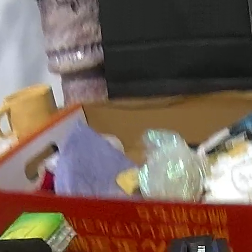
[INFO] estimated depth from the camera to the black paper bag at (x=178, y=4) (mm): 518
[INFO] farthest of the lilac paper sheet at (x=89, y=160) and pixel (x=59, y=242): lilac paper sheet at (x=89, y=160)
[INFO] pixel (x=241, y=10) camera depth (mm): 467
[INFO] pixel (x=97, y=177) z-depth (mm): 346
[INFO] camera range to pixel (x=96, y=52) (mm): 640
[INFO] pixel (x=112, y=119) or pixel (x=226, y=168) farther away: pixel (x=112, y=119)
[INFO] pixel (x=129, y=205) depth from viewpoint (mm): 226
